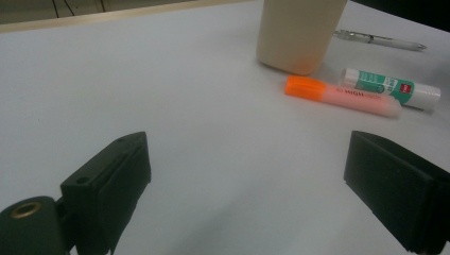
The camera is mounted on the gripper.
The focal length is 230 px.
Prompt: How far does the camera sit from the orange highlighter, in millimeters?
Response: 247

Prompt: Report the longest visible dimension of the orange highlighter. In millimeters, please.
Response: 118

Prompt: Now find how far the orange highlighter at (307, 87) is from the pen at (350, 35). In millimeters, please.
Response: 214

